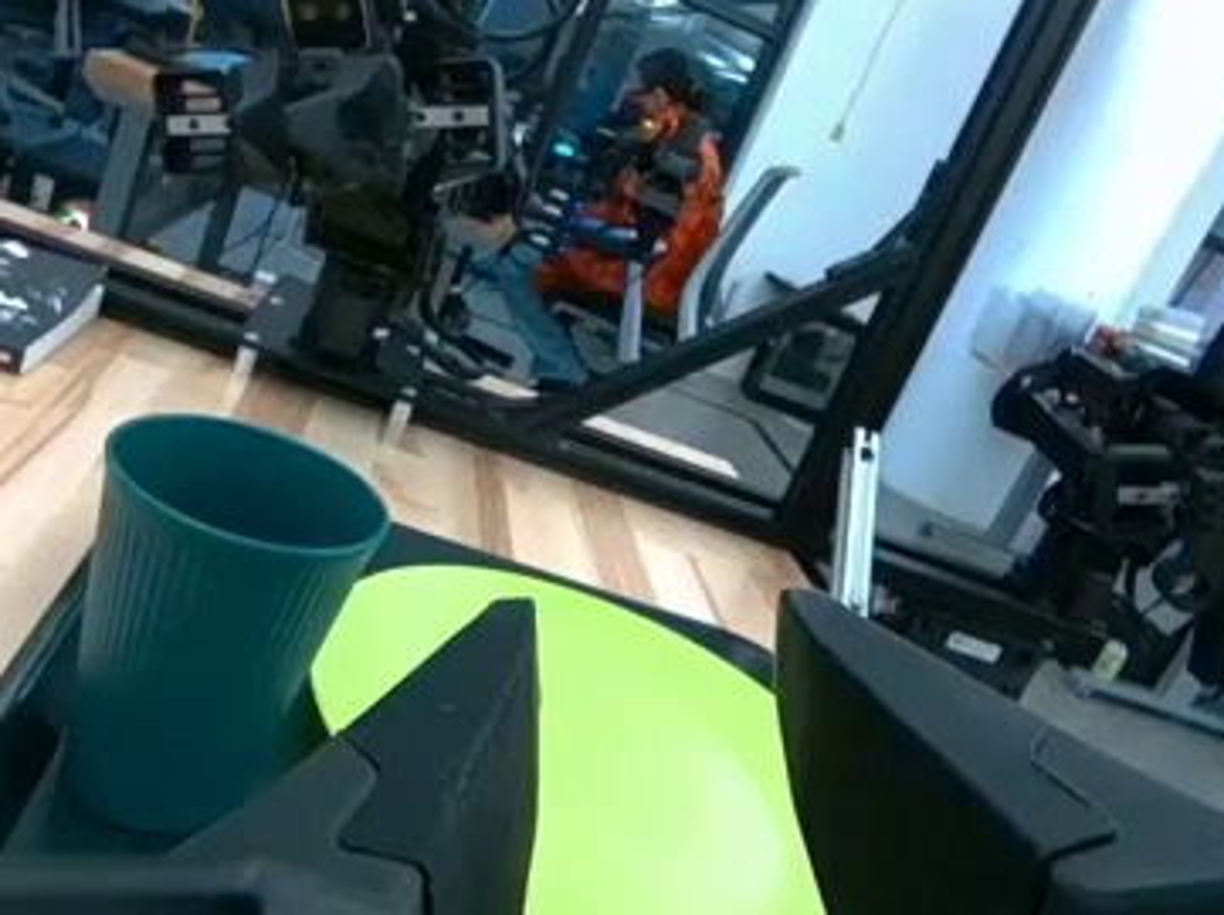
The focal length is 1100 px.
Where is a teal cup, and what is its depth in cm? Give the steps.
Location: (184, 760)
Endpoints: (86, 611), (322, 644)
Apparent span = sqrt((322 - 86)^2 + (644 - 611)^2) = 238 px
Actual span: about 6.4 cm
Depth = focal length * actual span / apparent span = 1100 * 6.4 / 238 = 29.6 cm
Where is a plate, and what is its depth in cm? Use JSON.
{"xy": [673, 876], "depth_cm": 39.7}
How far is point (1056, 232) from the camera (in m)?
4.498
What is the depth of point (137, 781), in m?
0.309
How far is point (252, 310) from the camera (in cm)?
79.1
